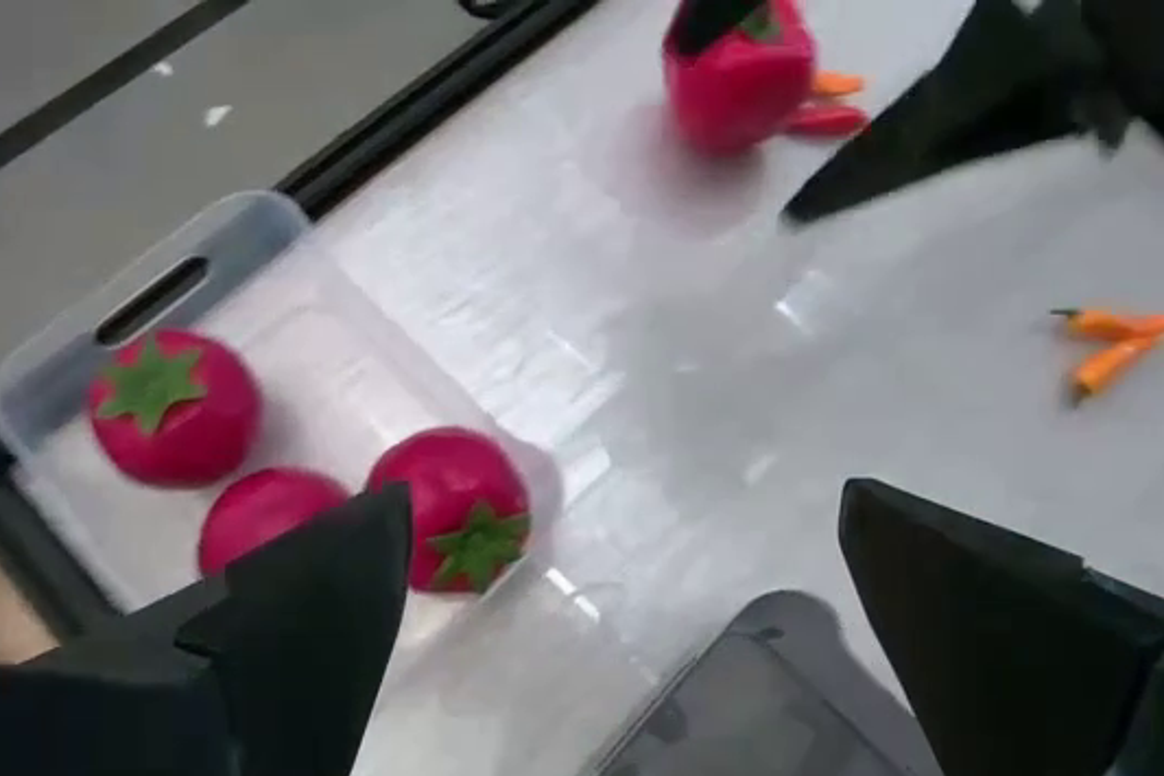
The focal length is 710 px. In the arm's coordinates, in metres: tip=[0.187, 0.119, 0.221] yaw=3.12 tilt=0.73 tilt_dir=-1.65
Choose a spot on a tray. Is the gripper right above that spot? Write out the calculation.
Tray: pixel (354, 390)
Going straight down, the gripper lands at: (559, 628)
Error right in the picture ≈ -0.102 m
Error up in the picture ≈ 0.113 m
Picture right, in the arm's axes = (cos(yaw), sin(yaw)) = (cos(3.12), sin(3.12)) = (-1.000, 0.022)
Picture up, in the arm's axes = (-sin(yaw), cos(yaw)) = (-0.022, -1.000)
Move = error right × picture right + error up × picture up = -0.102 × (-1.000, 0.022) + 0.113 × (-0.022, -1.000) = (0.100, -0.115) m
Goal = tip + move = (0.187, 0.119) + (0.100, -0.115) = (0.287, 0.004) m
Length of the move = √(0.100² + (-0.115)²) = 0.152 m
Lined up (within 0.02 m)? 0.152 ≥ 0.02, so no
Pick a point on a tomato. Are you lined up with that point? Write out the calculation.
Tomato: pixel (472, 525)
Going straight down, the gripper lands at: (559, 628)
Error right in the picture ≈ -0.036 m
Error up in the picture ≈ 0.031 m
Picture right, in the arm's axes = (cos(yaw), sin(yaw)) = (cos(3.12), sin(3.12)) = (-1.000, 0.022)
Picture up, in the arm's axes = (-sin(yaw), cos(yaw)) = (-0.022, -1.000)
Move = error right × picture right + error up × picture up = -0.036 × (-1.000, 0.022) + 0.031 × (-0.022, -1.000) = (0.035, -0.032) m
Goal = tip + move = (0.187, 0.119) + (0.035, -0.032) = (0.222, 0.087) m
Length of the move = √(0.035² + (-0.032)²) = 0.047 m
Lined up (within 0.02 m)? 0.047 ≥ 0.02, so no
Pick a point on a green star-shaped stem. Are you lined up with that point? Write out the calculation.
Green star-shaped stem: pixel (151, 383)
Going straight down, the gripper lands at: (559, 628)
Error right in the picture ≈ -0.166 m
Error up in the picture ≈ 0.087 m
Picture right, in the arm's axes = (cos(yaw), sin(yaw)) = (cos(3.12), sin(3.12)) = (-1.000, 0.022)
Picture up, in the arm's axes = (-sin(yaw), cos(yaw)) = (-0.022, -1.000)
Move = error right × picture right + error up × picture up = -0.166 × (-1.000, 0.022) + 0.087 × (-0.022, -1.000) = (0.164, -0.091) m
Goal = tip + move = (0.187, 0.119) + (0.164, -0.091) = (0.351, 0.028) m
Length of the move = √(0.164² + (-0.091)²) = 0.188 m
Lined up (within 0.02 m)? 0.188 ≥ 0.02, so no
